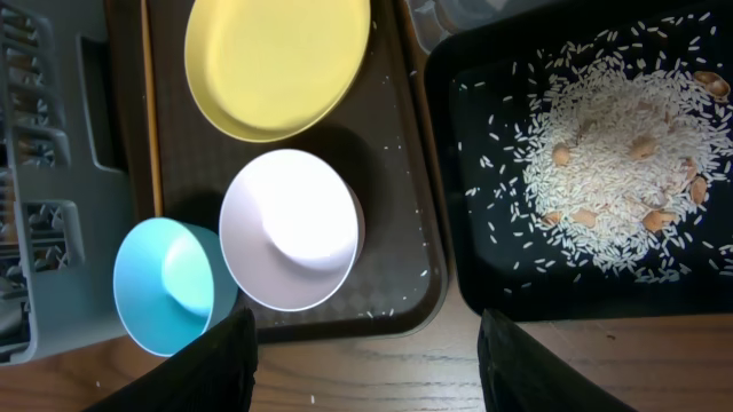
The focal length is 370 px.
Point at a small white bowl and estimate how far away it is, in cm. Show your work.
Position in the image: (291, 219)
Edge pixels: (237, 282), (340, 178)
Span in the image = √((340 - 237)² + (282 - 178)²) = 146 px
Real span ≈ 11.8 cm
Distance from the camera = focal length × real span / span in the image = 370 × 11.8 / 146 = 29.9 cm
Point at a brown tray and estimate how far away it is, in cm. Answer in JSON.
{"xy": [364, 139], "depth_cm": 30.0}
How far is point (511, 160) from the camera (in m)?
0.260
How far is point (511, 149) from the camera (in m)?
0.260
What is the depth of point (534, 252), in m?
0.254
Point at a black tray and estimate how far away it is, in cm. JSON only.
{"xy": [477, 55], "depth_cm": 25.8}
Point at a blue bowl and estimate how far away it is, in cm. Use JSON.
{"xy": [176, 290], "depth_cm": 36.7}
